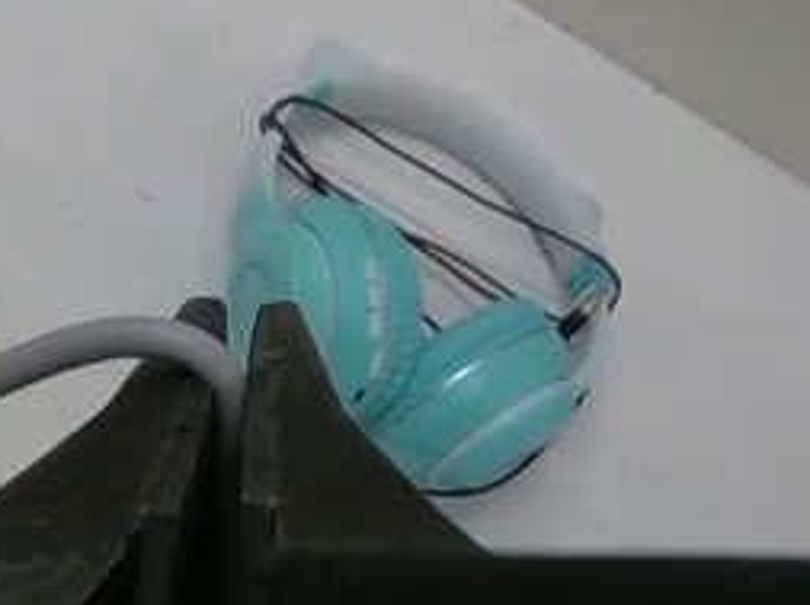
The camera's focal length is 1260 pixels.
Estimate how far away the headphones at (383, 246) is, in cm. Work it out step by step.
Physical size ≈ 16.3 cm
Edge pixels: (257, 154), (585, 394)
Apparent size = √((585 − 257)² + (394 − 154)²) = 406 px
Distance from the camera = focal length × physical size ÷ apparent size = 1260 × 16.3 ÷ 406 = 50.6 cm
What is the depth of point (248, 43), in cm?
60.7
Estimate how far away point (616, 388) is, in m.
0.589
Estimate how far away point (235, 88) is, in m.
0.589
